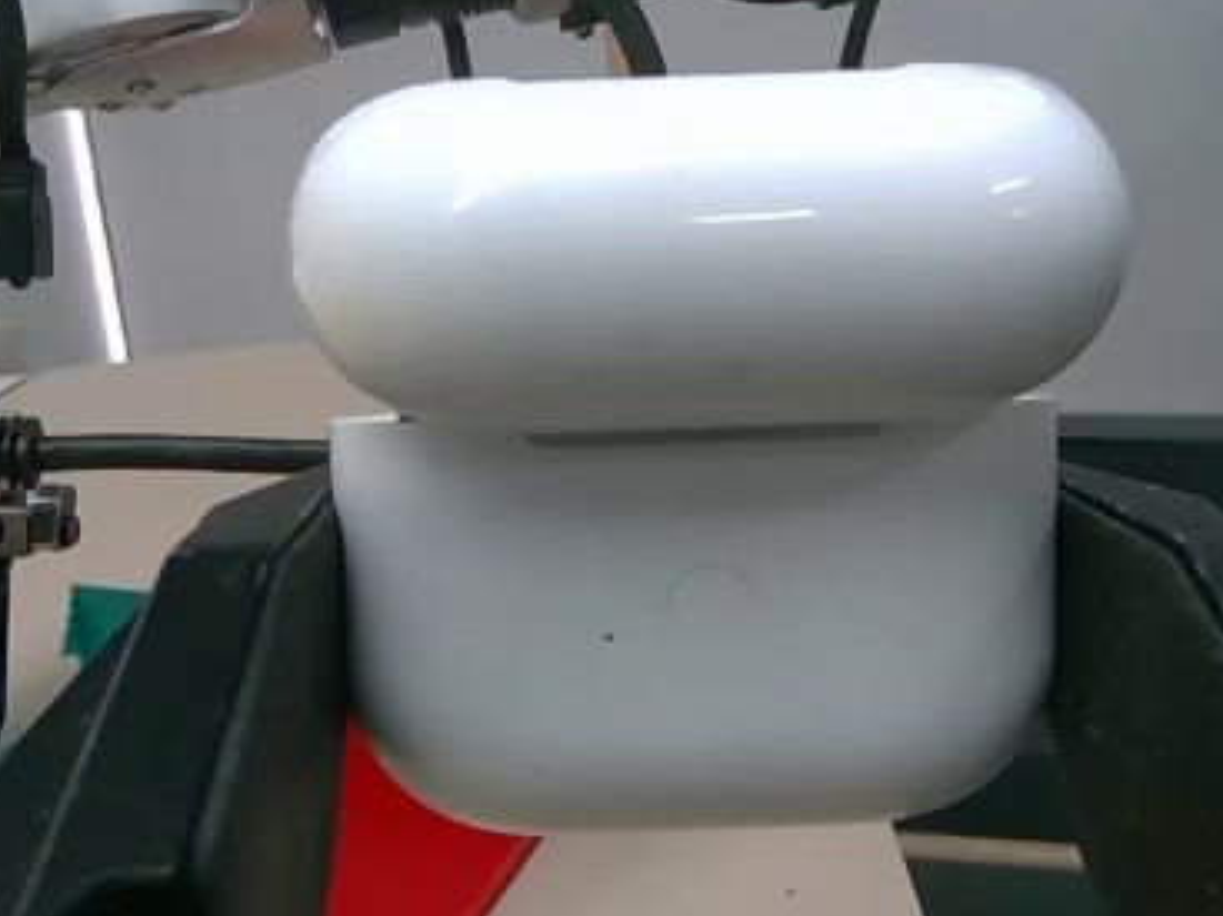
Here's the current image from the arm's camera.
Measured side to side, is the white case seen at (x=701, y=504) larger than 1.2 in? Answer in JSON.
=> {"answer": true}
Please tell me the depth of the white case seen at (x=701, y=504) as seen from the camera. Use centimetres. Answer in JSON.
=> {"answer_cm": 8.4}
